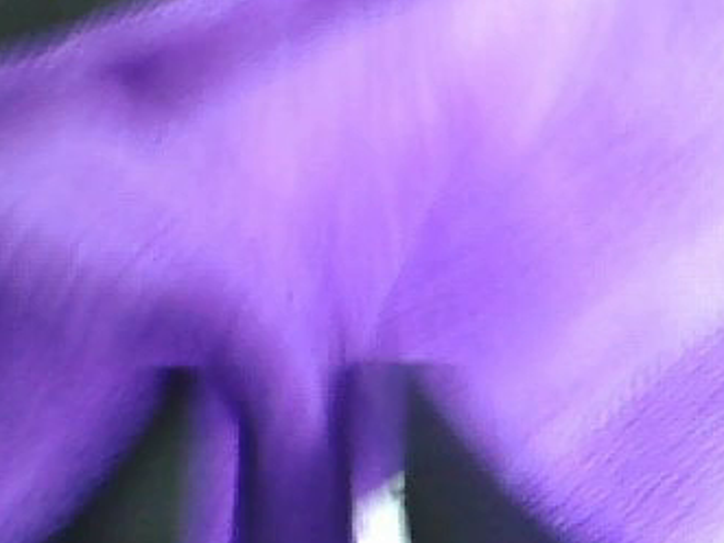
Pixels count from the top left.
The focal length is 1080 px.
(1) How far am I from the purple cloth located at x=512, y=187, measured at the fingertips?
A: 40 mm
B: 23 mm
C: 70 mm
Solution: C
